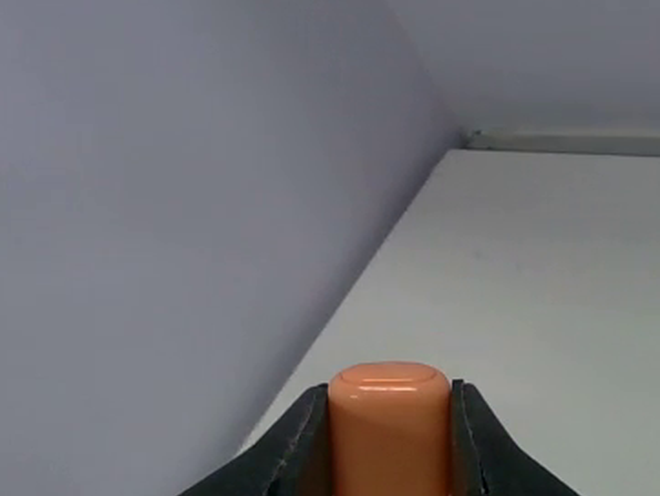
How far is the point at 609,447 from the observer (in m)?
0.460

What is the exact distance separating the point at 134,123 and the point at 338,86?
0.693 ft

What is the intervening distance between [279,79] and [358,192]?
143 mm

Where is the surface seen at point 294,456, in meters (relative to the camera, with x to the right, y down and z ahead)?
(-0.005, 0.030, 0.104)

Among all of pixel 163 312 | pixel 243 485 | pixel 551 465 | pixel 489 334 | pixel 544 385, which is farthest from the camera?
pixel 163 312

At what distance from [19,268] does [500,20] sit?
44.8cm

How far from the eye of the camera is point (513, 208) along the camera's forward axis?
68.6 centimetres

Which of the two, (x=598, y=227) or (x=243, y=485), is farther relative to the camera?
(x=598, y=227)

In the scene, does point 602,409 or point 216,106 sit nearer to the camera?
point 602,409

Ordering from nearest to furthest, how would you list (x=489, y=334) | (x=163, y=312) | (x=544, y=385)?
1. (x=544, y=385)
2. (x=489, y=334)
3. (x=163, y=312)

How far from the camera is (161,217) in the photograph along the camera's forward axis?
645 millimetres

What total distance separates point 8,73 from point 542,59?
432 mm

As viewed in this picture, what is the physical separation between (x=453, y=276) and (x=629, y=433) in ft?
0.826

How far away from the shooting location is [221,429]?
70.2 cm

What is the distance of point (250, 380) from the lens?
71.6 cm

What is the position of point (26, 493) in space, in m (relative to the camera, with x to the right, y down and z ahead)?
(-0.246, 0.200, 0.602)

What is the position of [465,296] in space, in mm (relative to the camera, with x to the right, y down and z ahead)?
(124, 44, 645)

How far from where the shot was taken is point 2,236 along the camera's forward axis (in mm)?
574

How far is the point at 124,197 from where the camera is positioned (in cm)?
62.6

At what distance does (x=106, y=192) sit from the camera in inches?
24.25

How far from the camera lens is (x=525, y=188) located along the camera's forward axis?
69.4 centimetres

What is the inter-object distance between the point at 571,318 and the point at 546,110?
0.236 m

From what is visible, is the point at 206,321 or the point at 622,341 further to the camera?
the point at 206,321
